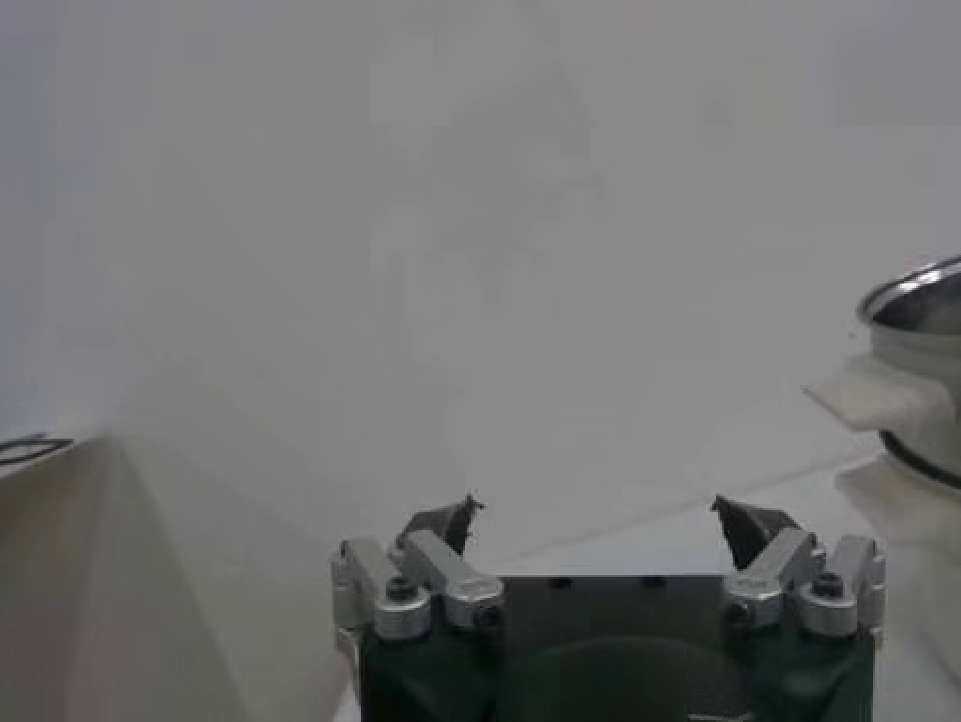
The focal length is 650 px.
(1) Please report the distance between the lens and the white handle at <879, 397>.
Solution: It's about 308 millimeters away.
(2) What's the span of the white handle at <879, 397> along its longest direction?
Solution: That's around 69 millimeters.
